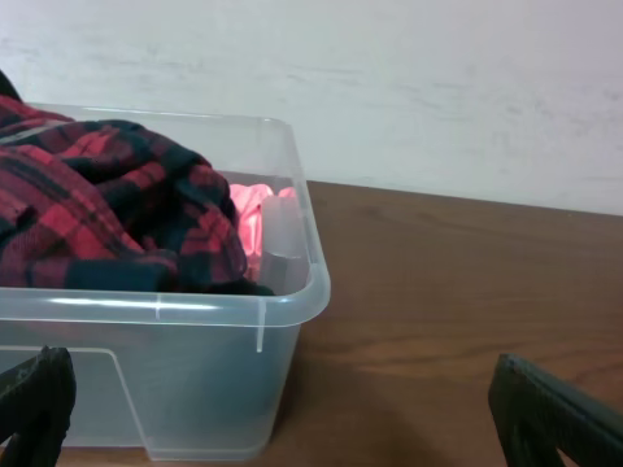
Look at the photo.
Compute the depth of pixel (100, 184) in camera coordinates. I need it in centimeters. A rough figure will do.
22

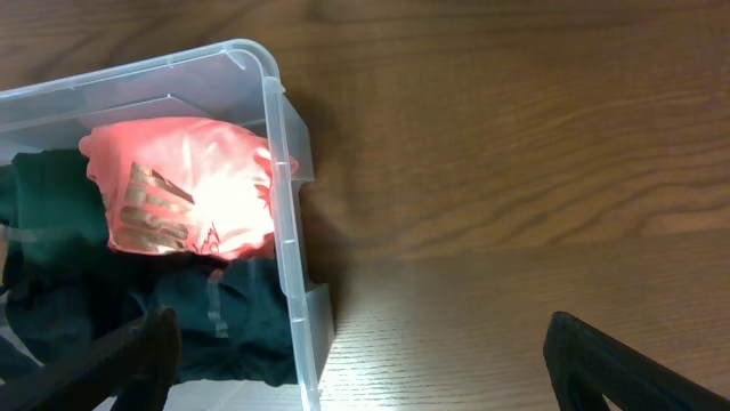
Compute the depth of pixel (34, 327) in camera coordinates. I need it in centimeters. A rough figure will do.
30

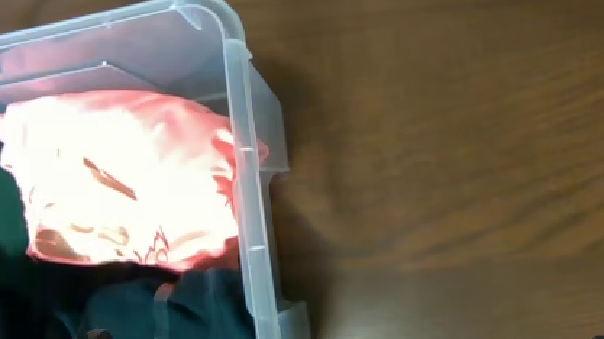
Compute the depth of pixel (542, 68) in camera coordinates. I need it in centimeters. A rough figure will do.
34

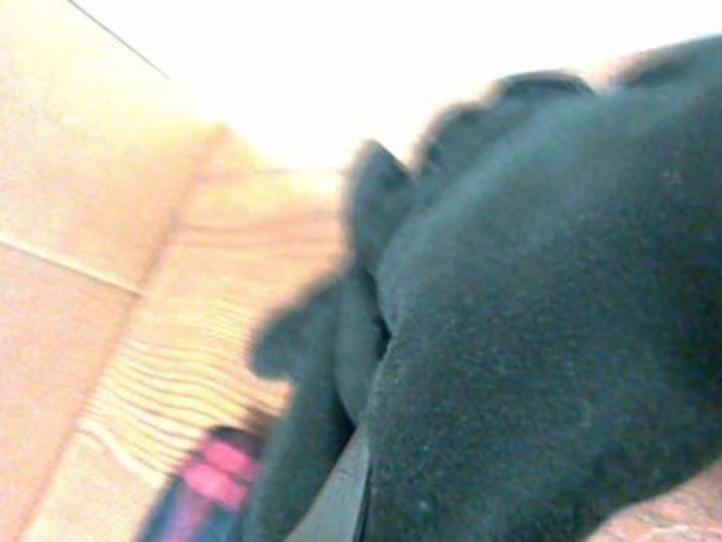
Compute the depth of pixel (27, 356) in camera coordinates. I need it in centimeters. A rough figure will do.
45

